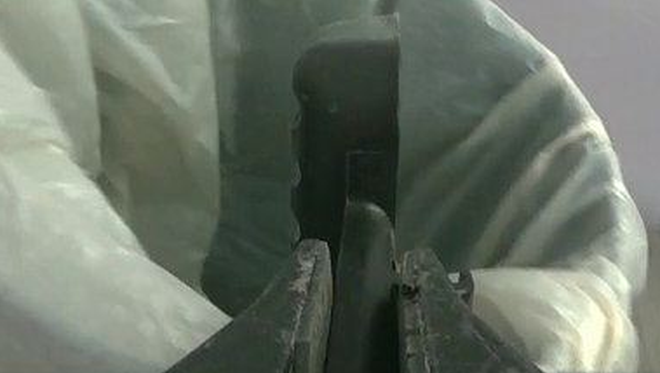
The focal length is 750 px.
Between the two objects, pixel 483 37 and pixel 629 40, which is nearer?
pixel 483 37

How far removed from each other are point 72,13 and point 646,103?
57.4cm

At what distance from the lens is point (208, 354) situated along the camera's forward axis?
9.1 centimetres

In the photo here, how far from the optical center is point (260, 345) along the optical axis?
9.3 cm

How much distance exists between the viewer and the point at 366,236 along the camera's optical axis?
0.480 ft

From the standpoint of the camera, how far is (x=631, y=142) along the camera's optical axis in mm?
696

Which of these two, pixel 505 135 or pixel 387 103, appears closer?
pixel 387 103

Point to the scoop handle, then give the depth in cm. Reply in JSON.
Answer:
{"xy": [349, 124], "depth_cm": 17.9}

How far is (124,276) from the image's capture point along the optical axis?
0.481 feet

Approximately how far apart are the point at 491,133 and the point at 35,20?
161 millimetres

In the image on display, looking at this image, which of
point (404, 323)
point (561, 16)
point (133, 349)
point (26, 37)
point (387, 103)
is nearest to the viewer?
point (404, 323)

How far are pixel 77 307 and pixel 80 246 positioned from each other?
0.012 m

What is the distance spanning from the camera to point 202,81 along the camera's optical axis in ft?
0.933

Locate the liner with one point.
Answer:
[35, 94]

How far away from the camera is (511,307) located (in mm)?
184

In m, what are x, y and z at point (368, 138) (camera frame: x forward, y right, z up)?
(0.177, 0.009, 0.011)

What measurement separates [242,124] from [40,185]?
0.169 m

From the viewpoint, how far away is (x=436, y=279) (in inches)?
4.76

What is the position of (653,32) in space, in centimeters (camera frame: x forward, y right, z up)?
(62.0, 27.5, 13.1)
